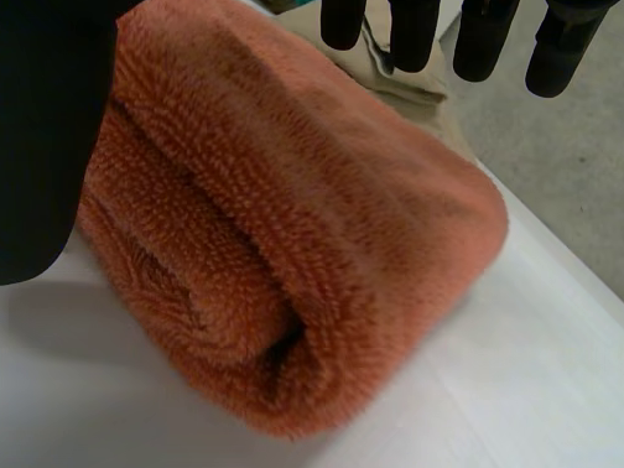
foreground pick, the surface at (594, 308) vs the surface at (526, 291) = surface at (526, 291)
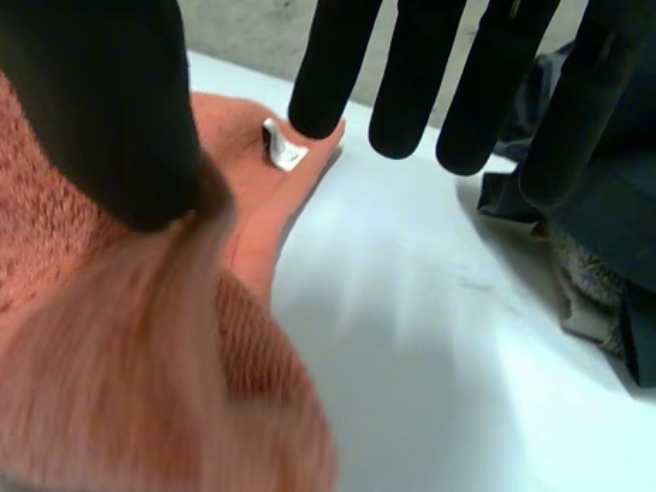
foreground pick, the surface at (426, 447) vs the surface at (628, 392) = surface at (426, 447)
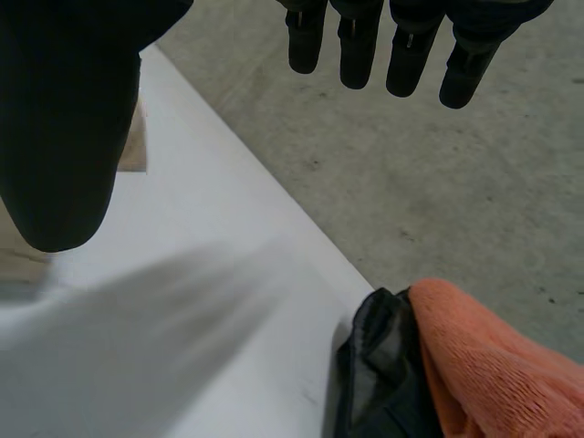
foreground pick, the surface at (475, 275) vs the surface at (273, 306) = surface at (273, 306)
